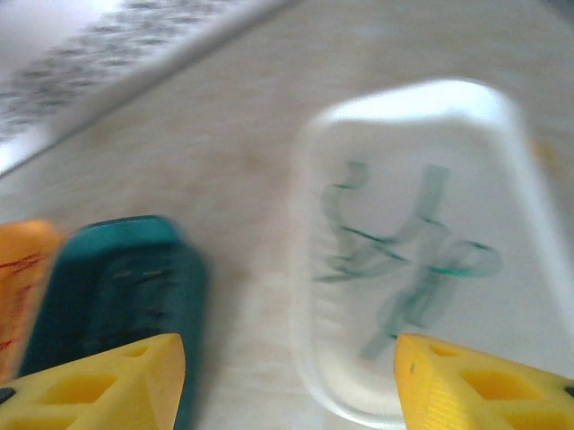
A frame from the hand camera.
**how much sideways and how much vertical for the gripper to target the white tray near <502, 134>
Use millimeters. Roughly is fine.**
right: 191; up: 5

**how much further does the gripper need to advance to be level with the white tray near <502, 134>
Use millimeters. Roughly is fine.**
241

